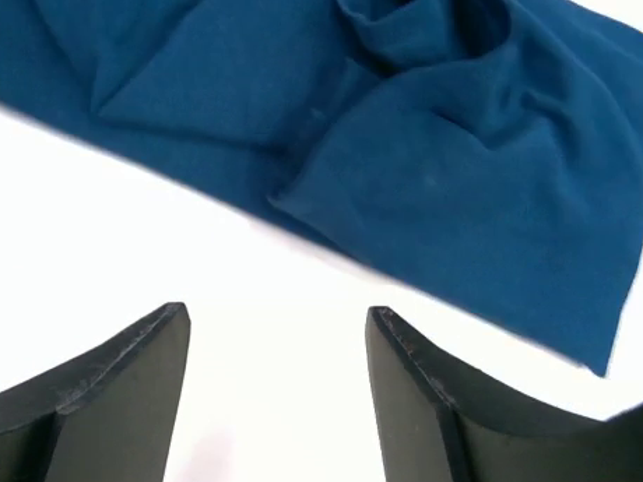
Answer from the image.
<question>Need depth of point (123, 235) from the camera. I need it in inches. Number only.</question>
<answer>9.0</answer>
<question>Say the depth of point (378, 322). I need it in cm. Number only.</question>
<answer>13.3</answer>
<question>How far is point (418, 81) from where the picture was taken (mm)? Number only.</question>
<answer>269</answer>
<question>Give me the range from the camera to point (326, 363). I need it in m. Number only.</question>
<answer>0.251</answer>
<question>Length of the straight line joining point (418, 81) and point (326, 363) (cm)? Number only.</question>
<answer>14.2</answer>
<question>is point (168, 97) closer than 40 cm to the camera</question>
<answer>Yes</answer>
